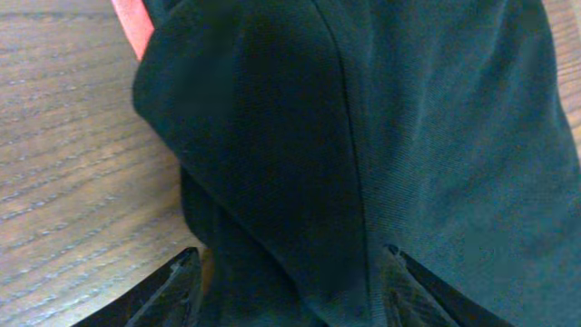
> How much further away from here is the spot at (450, 35) than the spot at (342, 217)?
That's about 2.7 centimeters.
> How much further away from here is the spot at (16, 219) than the spot at (134, 292)?
That's about 4.4 centimeters.
> Tell me the distance between the spot at (134, 292) and the spot at (24, 262).
~7.7 centimeters
> Tell me the distance from the viewpoint to the spot at (208, 32).
Its depth is about 10.1 centimeters.
